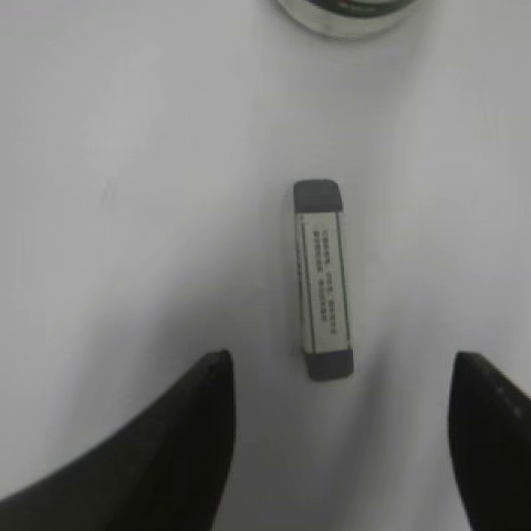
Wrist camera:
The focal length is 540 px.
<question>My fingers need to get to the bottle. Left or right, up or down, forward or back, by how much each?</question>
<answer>right by 0.1 cm / up by 7.8 cm / forward by 8.3 cm</answer>
